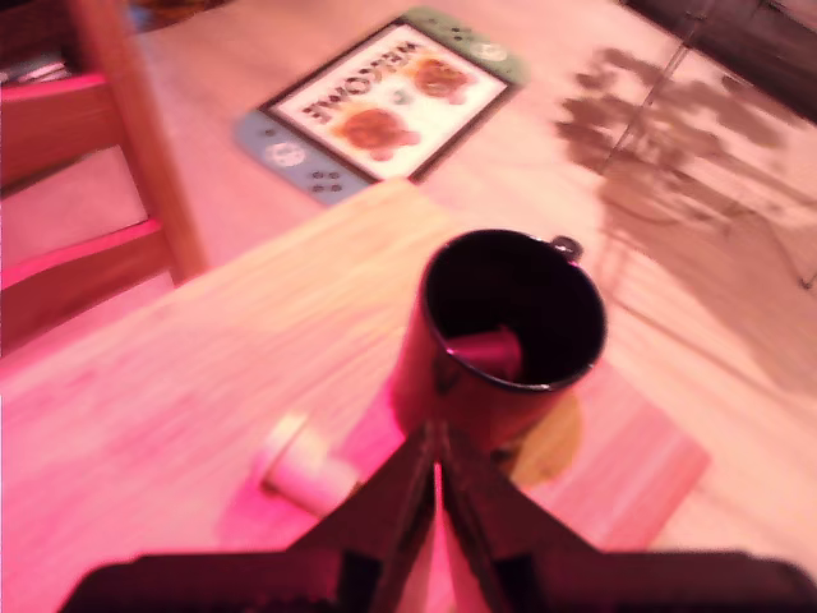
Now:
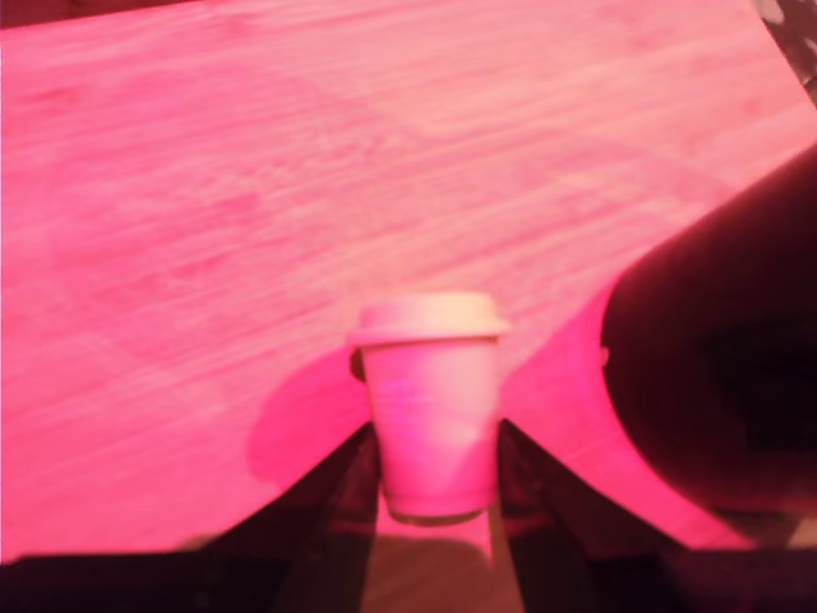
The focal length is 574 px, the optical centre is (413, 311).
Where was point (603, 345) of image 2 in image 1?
[390, 407]
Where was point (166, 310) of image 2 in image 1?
[165, 460]
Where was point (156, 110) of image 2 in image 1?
[135, 367]
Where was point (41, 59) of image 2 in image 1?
[71, 361]
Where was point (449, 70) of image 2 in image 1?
[279, 296]
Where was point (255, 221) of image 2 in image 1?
[198, 404]
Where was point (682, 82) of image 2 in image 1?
[405, 260]
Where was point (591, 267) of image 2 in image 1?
[377, 370]
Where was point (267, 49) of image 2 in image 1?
[182, 318]
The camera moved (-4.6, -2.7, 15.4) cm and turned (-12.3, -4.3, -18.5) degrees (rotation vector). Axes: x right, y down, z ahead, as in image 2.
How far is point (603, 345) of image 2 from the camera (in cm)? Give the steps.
Match in image 1: (390, 407)
Lens distortion: small
Corrected for the turn = (390, 407) rotated by (12.3, 4.3, 18.5) degrees = (423, 280)
Parallax in x = 423 - 603 = -180 px
Pixels from centre = 423 - 413 = 10 px
Depth = (focal length · move right - pixels from centre · move ahead) / parallax = (574 · (-4.6) - 10 · 15.4) / (-180) = (-2640.4 - 154) / (-180) = -2794.4 / (-180) = 15.5 cm
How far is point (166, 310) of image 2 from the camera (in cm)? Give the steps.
Match in image 1: (165, 460)
Lens distortion: small
Corrected for the turn = (165, 460) rotated by (12.3, 4.3, 18.5) degrees = (205, 258)
Parallax in y = 258 - 310 = -52 px
Pixels from centre = 258 - 311 = -53 px
Depth = (focal length · move down - pixels from centre · move ahead) / parallax = (574 · (-2.7) - (-53) · 15.4) / (-52) = (-1549.8 - (-816.2)) / (-52) = -733.6 / (-52) = 14.1 cm
